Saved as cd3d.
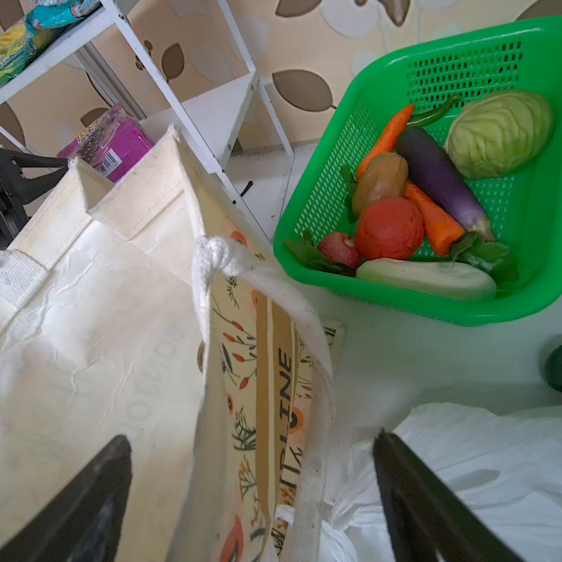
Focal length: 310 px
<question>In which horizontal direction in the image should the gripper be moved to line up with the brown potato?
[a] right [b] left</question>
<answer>[a]</answer>
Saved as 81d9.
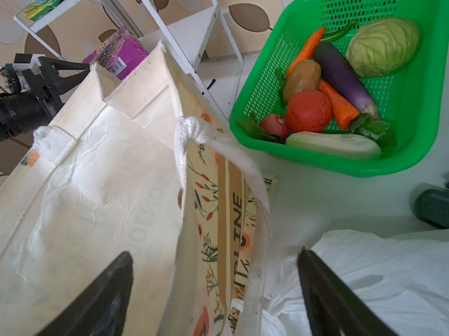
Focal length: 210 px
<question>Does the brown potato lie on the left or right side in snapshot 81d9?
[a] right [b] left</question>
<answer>[a]</answer>
